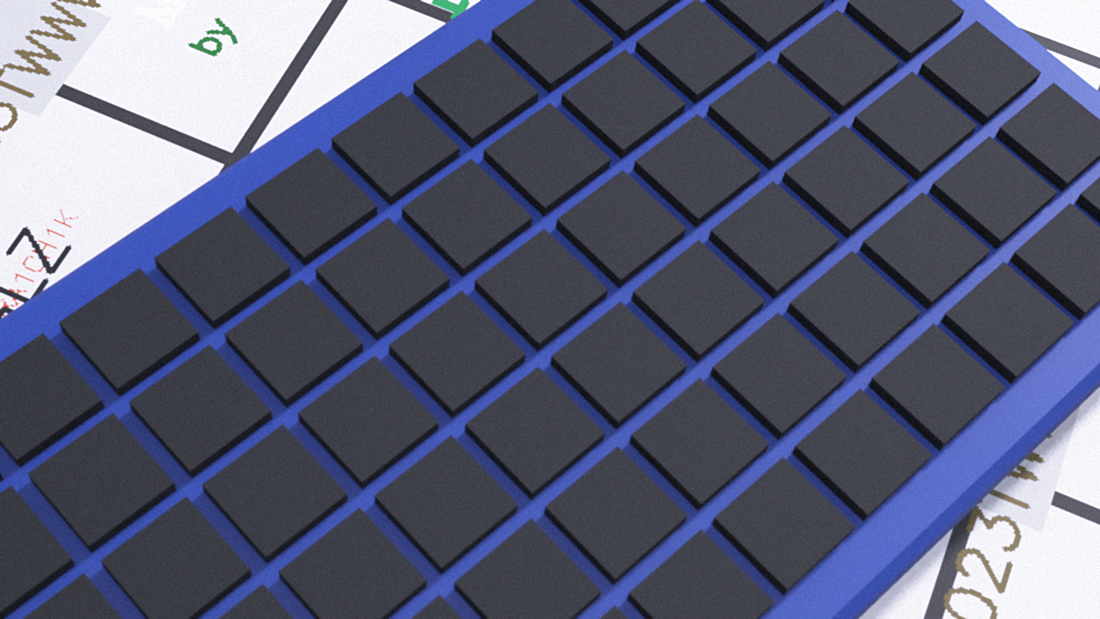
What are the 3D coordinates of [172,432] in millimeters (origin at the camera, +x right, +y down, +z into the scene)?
(-60, 20, 268)

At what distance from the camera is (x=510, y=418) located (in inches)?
10.80

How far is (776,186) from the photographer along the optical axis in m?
0.301

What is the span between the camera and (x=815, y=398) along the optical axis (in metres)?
0.280

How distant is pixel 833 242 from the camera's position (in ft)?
0.971

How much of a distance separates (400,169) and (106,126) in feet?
0.199

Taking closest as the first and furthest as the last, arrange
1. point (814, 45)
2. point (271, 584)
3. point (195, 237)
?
point (271, 584), point (195, 237), point (814, 45)

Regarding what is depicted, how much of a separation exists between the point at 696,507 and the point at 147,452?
3.44 inches

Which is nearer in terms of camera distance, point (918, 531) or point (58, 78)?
point (918, 531)

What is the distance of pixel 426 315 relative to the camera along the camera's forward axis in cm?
28.6

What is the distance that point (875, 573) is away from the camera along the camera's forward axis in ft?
0.883

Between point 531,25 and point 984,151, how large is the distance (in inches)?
3.38

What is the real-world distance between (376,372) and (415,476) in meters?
0.020

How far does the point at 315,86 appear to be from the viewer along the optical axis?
1.065 feet

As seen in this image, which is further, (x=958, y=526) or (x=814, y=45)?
(x=814, y=45)

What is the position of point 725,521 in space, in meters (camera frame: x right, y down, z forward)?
(0.028, 0.034, 0.268)

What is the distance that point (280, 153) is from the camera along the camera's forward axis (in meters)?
0.300

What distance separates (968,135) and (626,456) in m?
0.093

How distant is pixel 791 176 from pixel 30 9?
150 millimetres

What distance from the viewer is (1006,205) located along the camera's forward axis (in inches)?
11.91

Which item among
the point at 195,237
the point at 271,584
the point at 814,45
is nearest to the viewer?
the point at 271,584

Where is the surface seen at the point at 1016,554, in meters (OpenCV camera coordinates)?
(0.079, 0.041, 0.288)
